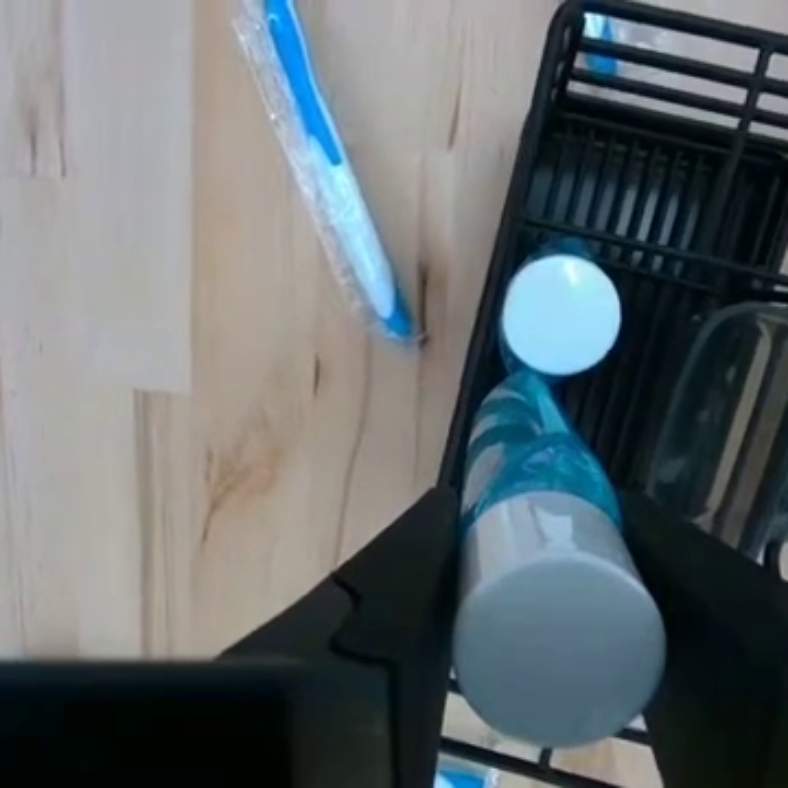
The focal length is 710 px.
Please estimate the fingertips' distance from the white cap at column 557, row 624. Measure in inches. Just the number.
1.4
